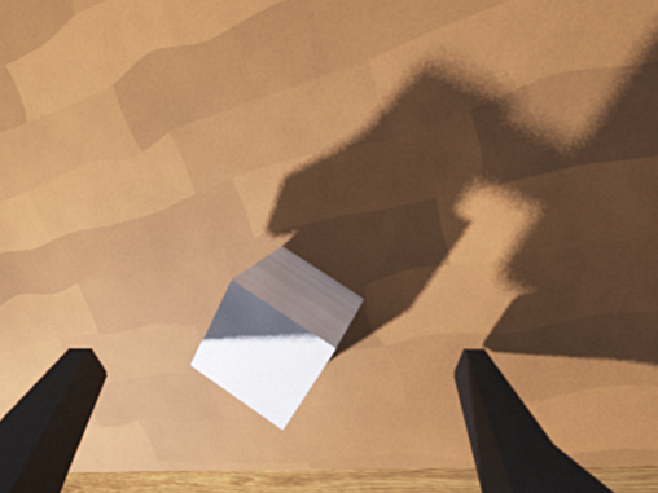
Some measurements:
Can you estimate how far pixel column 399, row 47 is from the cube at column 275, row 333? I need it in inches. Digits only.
2.9
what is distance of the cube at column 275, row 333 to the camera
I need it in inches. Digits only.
3.8
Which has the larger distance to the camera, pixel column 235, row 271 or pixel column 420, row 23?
pixel column 235, row 271
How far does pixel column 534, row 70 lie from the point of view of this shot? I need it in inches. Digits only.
3.6
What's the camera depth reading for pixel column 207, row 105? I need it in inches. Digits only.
4.6
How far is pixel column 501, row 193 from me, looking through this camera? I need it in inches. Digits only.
4.0
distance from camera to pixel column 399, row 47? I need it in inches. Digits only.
3.9
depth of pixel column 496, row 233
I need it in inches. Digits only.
4.1
